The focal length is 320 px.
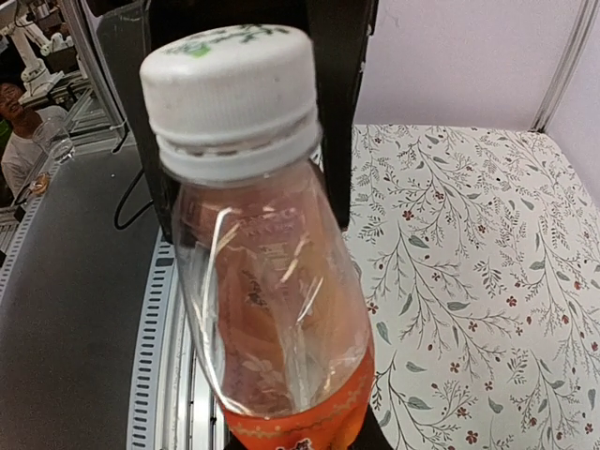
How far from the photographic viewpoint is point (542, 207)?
18.70 inches

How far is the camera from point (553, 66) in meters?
0.519

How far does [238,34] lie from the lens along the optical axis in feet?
0.163

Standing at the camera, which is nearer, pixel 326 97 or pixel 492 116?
pixel 326 97

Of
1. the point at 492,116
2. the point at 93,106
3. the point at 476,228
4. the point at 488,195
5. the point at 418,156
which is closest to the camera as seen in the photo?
the point at 476,228

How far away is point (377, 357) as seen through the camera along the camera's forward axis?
0.352 metres

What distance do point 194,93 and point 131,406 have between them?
41.6cm

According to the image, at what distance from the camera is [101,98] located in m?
0.543

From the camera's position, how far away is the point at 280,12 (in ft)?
0.267

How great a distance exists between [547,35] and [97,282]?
98.3cm

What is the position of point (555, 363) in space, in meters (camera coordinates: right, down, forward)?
(0.352, 0.194, 0.316)

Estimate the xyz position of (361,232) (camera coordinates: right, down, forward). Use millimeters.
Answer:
(87, 14, 460)

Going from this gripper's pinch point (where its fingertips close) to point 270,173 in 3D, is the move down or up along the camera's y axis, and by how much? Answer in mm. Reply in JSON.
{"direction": "up", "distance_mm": 61}

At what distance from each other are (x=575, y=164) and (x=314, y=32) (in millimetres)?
788

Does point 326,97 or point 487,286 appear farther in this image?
point 487,286

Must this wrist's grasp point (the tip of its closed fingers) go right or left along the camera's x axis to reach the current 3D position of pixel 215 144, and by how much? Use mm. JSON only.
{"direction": "left", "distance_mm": 16}

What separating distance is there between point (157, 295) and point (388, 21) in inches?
23.41

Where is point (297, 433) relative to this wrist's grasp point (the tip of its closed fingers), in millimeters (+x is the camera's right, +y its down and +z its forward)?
(-2, -10, -39)

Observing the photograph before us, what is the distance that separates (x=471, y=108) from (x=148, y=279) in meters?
0.734

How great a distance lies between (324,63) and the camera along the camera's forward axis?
0.076 m

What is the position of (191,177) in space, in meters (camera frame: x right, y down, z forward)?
(-0.021, -0.009, 0.057)

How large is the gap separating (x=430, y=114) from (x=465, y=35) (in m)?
0.203

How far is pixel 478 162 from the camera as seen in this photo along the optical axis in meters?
0.544

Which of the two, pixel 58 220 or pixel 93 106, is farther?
pixel 93 106

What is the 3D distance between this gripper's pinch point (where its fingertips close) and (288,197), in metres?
0.066

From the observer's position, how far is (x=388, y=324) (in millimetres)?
376

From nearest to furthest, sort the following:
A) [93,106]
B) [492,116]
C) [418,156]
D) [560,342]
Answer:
[560,342], [418,156], [492,116], [93,106]
